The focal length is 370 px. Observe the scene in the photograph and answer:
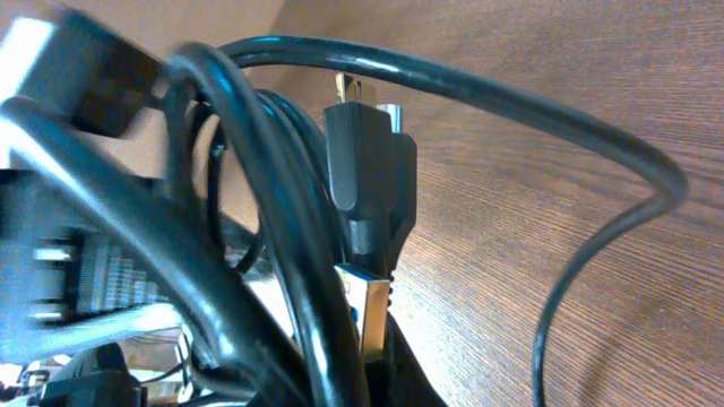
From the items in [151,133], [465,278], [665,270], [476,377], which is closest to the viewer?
[665,270]

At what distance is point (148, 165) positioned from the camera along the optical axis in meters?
0.77

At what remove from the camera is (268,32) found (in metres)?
0.83

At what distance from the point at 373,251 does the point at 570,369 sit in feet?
0.57

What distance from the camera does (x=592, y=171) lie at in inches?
8.60

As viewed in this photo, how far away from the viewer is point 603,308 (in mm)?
191

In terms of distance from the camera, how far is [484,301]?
0.24m

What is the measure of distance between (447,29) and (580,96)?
173 millimetres

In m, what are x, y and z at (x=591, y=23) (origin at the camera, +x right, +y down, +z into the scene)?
(0.161, -0.124, 0.252)

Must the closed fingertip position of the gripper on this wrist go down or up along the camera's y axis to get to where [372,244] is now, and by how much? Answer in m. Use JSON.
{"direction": "up", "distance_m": 0.025}

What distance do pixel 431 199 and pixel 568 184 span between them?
0.343ft

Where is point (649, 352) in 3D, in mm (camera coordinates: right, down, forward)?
(137, 71, 171)

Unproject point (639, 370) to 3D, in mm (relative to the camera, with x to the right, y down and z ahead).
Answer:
(133, 80, 172)

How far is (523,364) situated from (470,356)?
0.03 meters

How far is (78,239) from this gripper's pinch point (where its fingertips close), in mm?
109

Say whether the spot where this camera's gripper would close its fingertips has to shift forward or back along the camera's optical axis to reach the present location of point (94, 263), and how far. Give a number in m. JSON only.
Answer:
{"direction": "forward", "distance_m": 0.039}

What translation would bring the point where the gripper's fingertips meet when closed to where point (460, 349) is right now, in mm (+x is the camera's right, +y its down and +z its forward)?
(67, 62, 146)

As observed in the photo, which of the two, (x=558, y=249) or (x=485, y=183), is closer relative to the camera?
(x=558, y=249)

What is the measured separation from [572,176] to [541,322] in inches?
3.57

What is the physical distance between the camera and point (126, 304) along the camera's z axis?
0.14 meters

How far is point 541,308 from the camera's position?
21.3 centimetres

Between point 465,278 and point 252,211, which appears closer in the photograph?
point 465,278

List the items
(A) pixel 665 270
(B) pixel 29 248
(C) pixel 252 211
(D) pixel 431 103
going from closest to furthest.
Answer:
(B) pixel 29 248 < (A) pixel 665 270 < (D) pixel 431 103 < (C) pixel 252 211

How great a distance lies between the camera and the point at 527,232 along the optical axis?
0.770ft

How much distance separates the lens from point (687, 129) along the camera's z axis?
191 mm

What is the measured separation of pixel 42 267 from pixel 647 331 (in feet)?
0.84

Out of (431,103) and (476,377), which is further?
(431,103)
